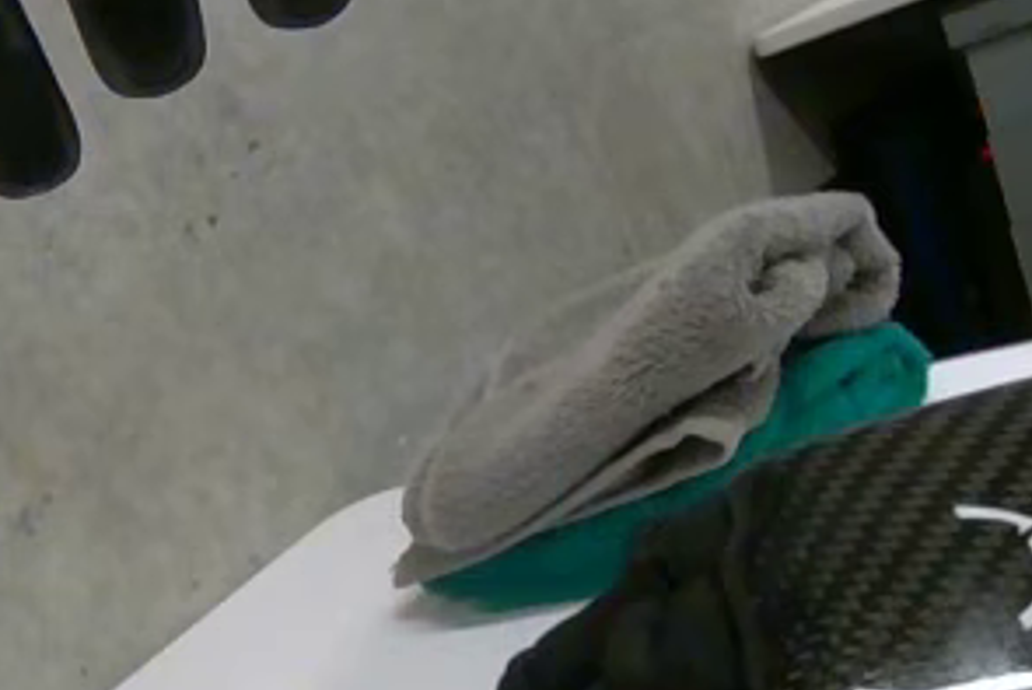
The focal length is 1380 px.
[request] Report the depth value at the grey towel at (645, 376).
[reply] Approximately 52.7cm.
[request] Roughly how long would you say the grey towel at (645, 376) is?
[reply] I'd guess 24.5cm.
